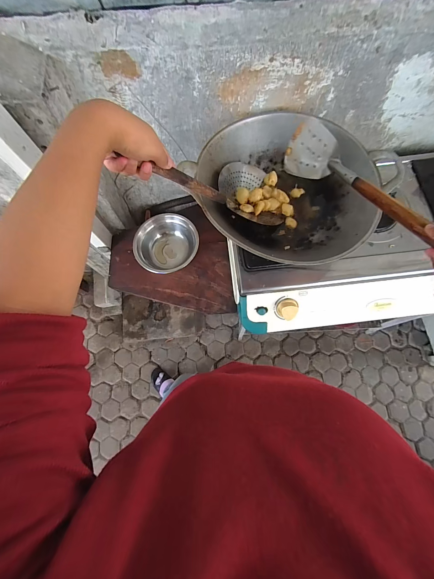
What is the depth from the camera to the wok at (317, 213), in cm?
55.4
